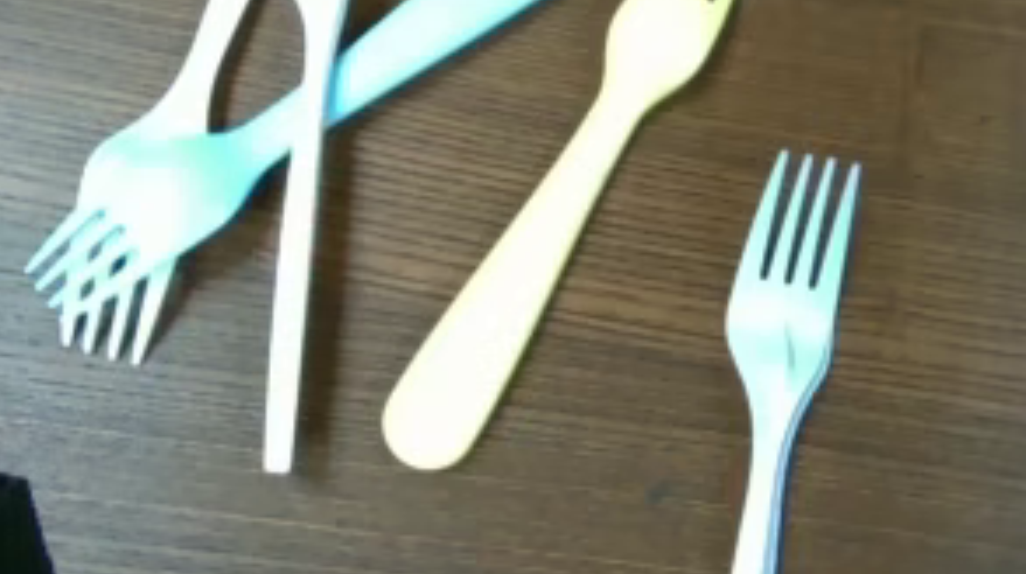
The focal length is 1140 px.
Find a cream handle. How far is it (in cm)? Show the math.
Pixel: (442, 400)
Endpoints: (402, 461), (639, 106)
Size in the image = √((639 - 402)² + (461 - 106)²) = 427 px
Actual size ≈ 10.5 cm
Distance from the camera = focal length · actual size / size in the image = 1140 · 10.5 / 427 = 28.0 cm
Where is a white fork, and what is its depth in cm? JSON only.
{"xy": [786, 288], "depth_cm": 28.2}
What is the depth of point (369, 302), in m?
0.275
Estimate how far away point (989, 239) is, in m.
0.294
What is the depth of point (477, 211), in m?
0.284
